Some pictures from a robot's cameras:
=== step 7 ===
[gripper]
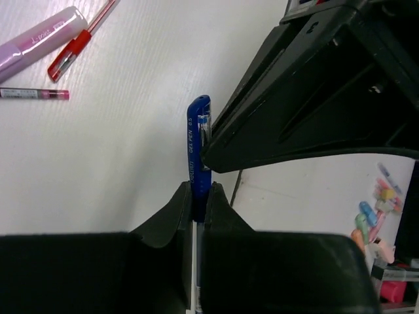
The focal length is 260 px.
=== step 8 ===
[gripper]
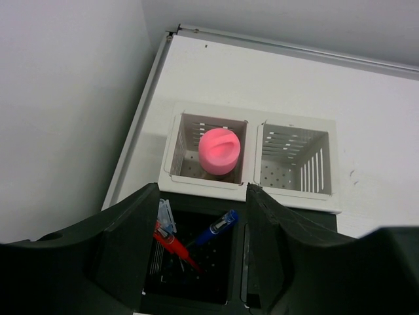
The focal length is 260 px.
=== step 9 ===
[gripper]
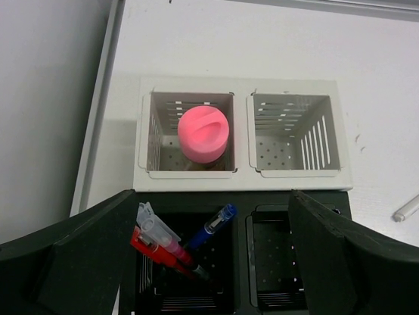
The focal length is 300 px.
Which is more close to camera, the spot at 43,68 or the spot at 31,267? spot at 31,267
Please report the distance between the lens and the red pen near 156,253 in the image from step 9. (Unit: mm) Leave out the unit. 234
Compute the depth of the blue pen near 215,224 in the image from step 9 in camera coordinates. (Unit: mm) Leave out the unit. 236
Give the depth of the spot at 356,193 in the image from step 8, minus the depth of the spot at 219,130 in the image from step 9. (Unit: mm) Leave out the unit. 160
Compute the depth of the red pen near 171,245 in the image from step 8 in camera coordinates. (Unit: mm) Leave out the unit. 243
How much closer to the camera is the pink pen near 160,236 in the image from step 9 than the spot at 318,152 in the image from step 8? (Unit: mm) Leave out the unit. 76
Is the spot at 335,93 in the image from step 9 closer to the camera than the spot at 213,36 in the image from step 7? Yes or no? yes
